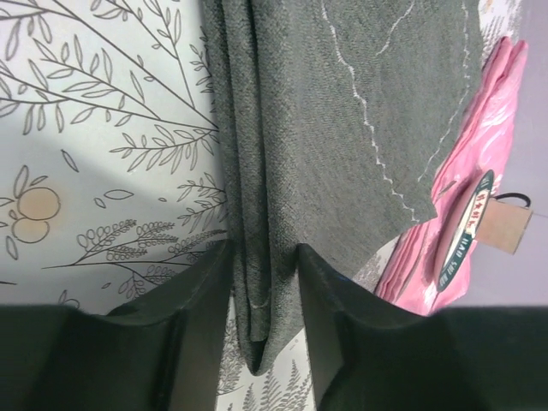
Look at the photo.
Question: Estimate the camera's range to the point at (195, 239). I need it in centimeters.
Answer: about 13.8 centimeters

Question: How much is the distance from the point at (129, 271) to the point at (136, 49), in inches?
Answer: about 2.9 inches

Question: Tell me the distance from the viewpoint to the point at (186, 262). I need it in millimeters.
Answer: about 138 millimeters

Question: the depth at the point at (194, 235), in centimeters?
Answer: about 13.6 centimeters

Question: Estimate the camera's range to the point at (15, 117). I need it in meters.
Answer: about 0.081 meters

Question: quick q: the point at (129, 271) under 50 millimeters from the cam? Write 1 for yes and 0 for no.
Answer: 0

